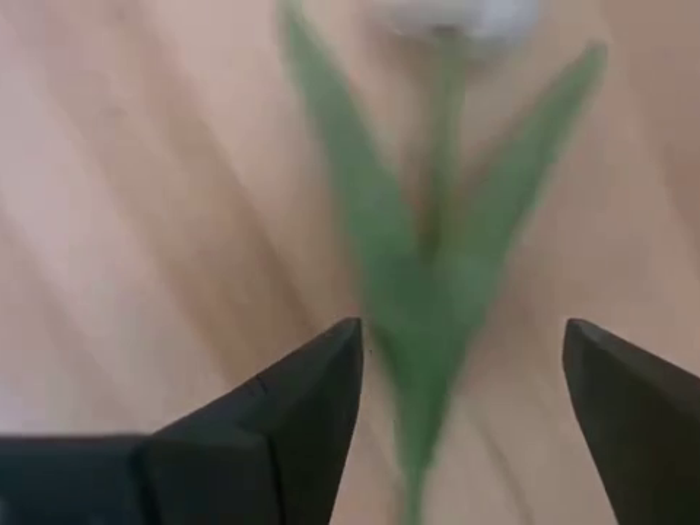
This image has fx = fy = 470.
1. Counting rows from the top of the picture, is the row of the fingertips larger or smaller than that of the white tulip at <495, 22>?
Larger.
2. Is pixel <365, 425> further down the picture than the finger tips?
Yes.
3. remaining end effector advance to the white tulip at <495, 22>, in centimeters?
Roughly 2.3 cm.
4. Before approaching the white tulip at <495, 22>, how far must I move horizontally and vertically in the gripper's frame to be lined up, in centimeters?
Right 0.7 cm; up 6.9 cm.
